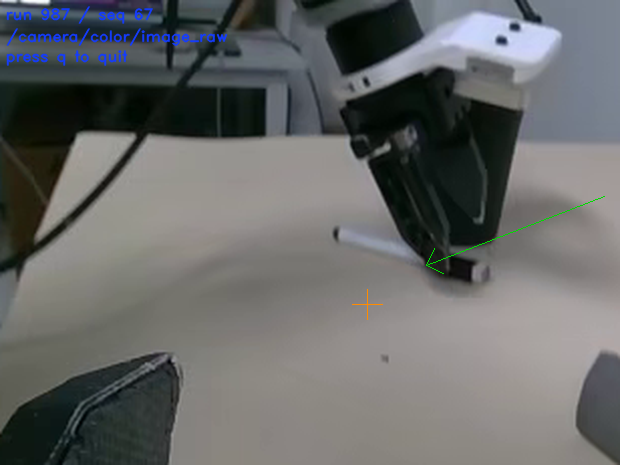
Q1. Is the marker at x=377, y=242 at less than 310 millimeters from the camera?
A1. nope

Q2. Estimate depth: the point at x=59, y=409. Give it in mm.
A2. approximately 75 millimeters

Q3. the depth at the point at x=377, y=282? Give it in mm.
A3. approximately 448 millimeters

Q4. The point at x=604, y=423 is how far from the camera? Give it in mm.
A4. approximately 297 millimeters

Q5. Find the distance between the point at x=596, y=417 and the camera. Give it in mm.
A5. approximately 301 millimeters

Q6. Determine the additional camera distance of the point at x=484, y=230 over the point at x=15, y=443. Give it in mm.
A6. approximately 403 millimeters

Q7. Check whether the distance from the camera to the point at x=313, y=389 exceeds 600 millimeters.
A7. nope

